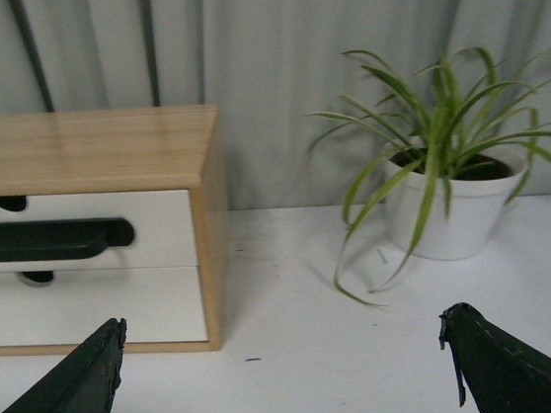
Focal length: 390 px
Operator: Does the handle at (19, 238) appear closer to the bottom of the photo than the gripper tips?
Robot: No.
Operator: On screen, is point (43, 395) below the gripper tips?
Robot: Yes.
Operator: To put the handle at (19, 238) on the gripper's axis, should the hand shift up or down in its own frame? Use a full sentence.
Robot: To aim directly at the handle at (19, 238), the end effector must shift, in its own frame, down.
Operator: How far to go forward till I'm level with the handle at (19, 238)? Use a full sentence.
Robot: The axial distance from the jaws to the handle at (19, 238) is 0.218m.
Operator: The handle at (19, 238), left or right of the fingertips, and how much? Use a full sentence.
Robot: The arm's lateral step to align the jaws with the handle at (19, 238) is 0.199m left.
